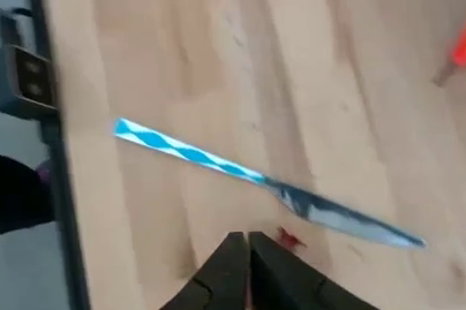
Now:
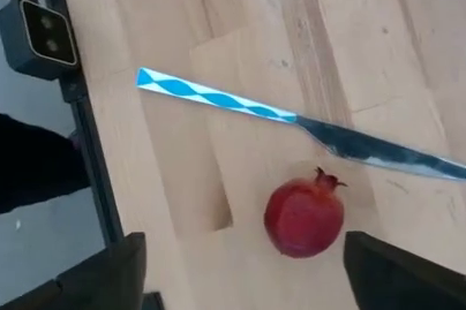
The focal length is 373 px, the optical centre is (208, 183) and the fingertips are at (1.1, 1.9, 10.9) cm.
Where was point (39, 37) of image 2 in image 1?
[24, 80]
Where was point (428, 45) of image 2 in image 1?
[382, 125]
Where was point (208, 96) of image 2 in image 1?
[182, 150]
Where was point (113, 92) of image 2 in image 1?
[90, 138]
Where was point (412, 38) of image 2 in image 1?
[368, 117]
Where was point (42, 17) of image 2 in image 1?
[28, 62]
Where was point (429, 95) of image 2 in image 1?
[383, 169]
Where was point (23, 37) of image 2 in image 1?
[10, 80]
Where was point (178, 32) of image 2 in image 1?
[157, 89]
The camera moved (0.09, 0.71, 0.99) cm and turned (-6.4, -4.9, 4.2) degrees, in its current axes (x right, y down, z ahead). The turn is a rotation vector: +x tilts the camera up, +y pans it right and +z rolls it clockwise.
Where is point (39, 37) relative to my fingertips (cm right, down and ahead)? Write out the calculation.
Match in image 1: (24, 80)
Lens distortion: small, but the parallax is too slight for a reliable depth
Depth by eye ~ 26.1 cm
Right of the camera = (x - centre x) * depth / focal length = (39 - 208) * 26.1 / 373 = -11.8 cm
Down from the camera = (y - centre y) * depth / focal length = (37 - 183) * 26.1 / 373 = -10.2 cm
Offset = (right, down, depth) - fingertips = (-11.8, -10.2, 26.1) - (1.1, 1.9, 10.9) = (-12.9, -12.1, 15.2) cm
If I closed now, would that point be between the fingertips? no
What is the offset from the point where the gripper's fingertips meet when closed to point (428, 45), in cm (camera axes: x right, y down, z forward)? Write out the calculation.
Match in image 1: (382, 125)
Lens distortion: small
Corrected for the turn = (382, 125) rotated by (6.4, 4.9, -4.2) degrees = (421, 63)
Parallax in y = 63 - 45 = 18 px
Pixels from centre = 63 - 183 = -120 px
Depth = (focal length * move down - pixels from centre * move ahead) / parallax = (373 * 0.71 - (-120) * 0.99) / 18 = (264.83 - (-118.8)) / 18 = 383.63 / 18 = 21.3 cm
Right of the camera ~ 12.8 cm
Down from the camera ~ -8.0 cm
Offset = (right, down, depth) - fingertips = (12.8, -8.0, 21.3) - (1.1, 1.9, 10.9) = (11.7, -9.9, 10.4) cm
If I closed now, would that point be between the fingertips? no
